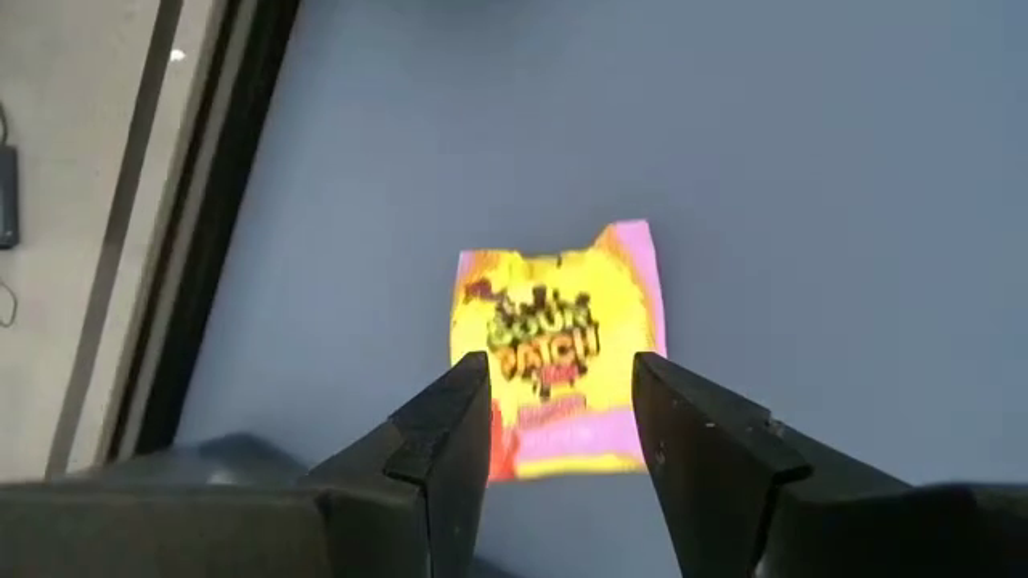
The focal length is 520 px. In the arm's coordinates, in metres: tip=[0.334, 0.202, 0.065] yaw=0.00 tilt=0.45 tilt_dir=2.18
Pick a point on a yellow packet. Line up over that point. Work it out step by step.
Yellow packet: pixel (562, 312)
Spot straight below the gripper: (600, 356)
Offset right in the image ≈ -0.011 m
Offset up in the image ≈ 0.014 m
Image right, in the arm's axes = (cos(yaw), sin(yaw)) = (cos(0.00), sin(0.00)) = (1.000, 0.000)
Image up, in the arm's axes = (-sin(yaw), cos(yaw)) = (0.000, 1.000)
Move = offset right × image right + offset up × image up = -0.011 × (1.000, 0.000) + 0.014 × (0.000, 1.000) = (-0.011, 0.014) m
Target = tip + move = (0.334, 0.202) + (-0.011, 0.014) = (0.323, 0.216) m
Length of the move = √((-0.011)² + 0.014²) = 0.018 m
Lined up before moving (within 0.02 m)? 0.018 < 0.02, so yes
